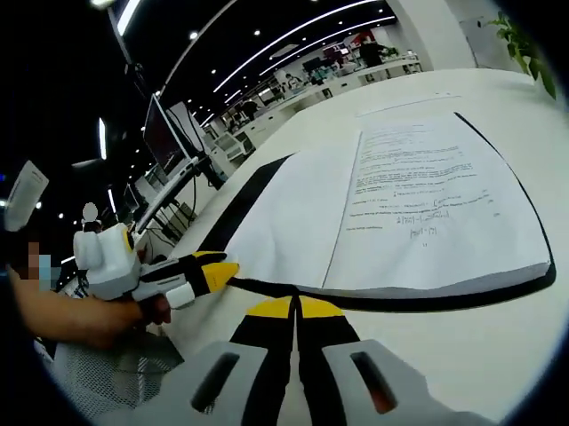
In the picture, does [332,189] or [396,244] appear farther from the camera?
[332,189]

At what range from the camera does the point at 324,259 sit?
0.150 m

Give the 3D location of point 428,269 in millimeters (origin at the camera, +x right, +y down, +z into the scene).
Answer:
(86, 32, 92)

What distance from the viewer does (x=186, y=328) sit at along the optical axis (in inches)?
7.37

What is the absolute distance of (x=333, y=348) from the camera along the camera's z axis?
5.6 cm

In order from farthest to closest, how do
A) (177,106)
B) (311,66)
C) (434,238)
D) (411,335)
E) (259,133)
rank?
(311,66), (177,106), (259,133), (434,238), (411,335)

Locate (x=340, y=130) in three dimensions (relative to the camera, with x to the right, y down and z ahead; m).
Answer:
(0.110, -0.199, 0.386)

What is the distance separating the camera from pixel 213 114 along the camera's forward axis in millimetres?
4880

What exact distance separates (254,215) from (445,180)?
26.2cm

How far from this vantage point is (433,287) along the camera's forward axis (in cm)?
8.2

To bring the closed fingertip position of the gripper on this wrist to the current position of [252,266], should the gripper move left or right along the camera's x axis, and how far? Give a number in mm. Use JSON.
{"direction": "left", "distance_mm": 47}

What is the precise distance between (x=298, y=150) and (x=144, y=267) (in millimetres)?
390

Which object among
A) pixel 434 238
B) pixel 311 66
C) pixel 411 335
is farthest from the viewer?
pixel 311 66

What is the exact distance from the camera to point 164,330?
0.209 metres

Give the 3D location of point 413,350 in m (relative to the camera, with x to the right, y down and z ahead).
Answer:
(0.071, 0.077, 0.072)

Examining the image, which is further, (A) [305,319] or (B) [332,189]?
(B) [332,189]

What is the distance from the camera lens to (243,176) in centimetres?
53.0

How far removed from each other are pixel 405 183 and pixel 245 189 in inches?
13.56

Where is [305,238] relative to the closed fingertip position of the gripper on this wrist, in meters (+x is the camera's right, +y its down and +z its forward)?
(0.009, -0.042, 0.058)

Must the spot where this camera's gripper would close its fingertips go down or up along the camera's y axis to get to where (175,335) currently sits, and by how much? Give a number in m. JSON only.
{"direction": "down", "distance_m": 0.104}

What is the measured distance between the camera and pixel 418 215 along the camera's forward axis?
124mm

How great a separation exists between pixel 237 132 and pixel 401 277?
344.1 centimetres

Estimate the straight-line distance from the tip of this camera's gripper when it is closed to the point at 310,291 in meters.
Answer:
0.020

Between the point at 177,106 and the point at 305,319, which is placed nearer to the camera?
the point at 305,319

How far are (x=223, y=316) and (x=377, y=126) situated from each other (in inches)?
14.48

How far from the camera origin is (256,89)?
487.9cm

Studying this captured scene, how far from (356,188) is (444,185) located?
96mm
